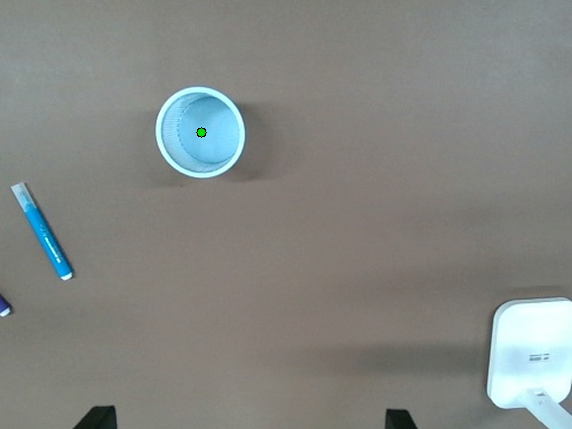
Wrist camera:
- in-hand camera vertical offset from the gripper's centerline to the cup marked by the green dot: up: 16.2 cm
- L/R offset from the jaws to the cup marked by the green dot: left: 8.8 cm
